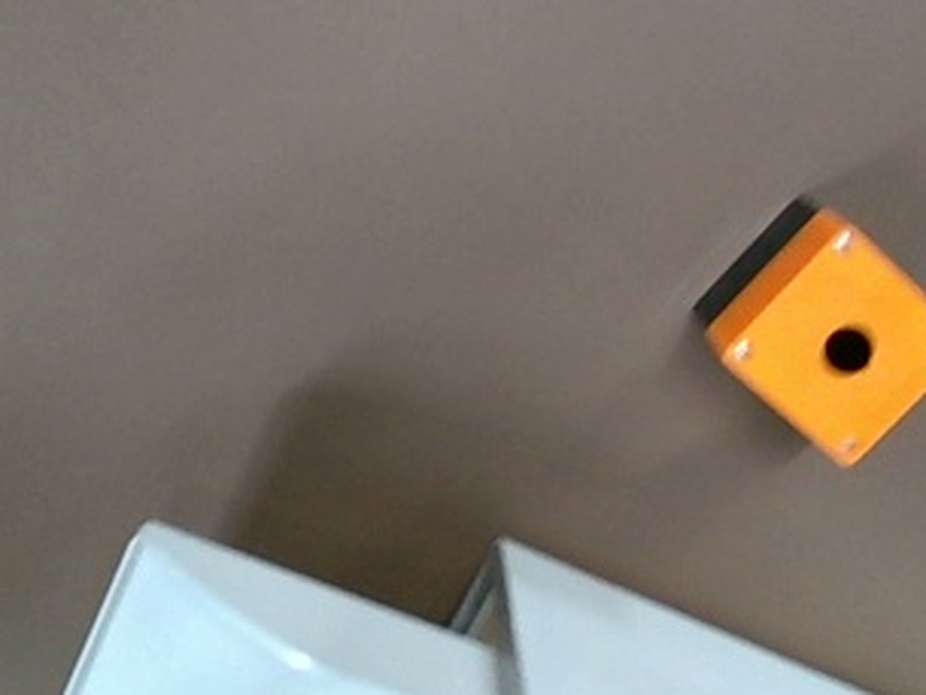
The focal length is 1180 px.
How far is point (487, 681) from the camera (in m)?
0.453
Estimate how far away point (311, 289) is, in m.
0.510
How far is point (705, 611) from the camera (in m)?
0.576
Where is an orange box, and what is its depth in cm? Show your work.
Pixel: (818, 323)
Edge pixels: (745, 253), (908, 407)
Span in pixels = sqrt((908 - 745)^2 + (407 - 253)^2) = 224 px
Real span ≈ 9.8 cm
Depth = focal length * real span / span in pixels = 1180 * 9.8 / 224 = 51.6 cm
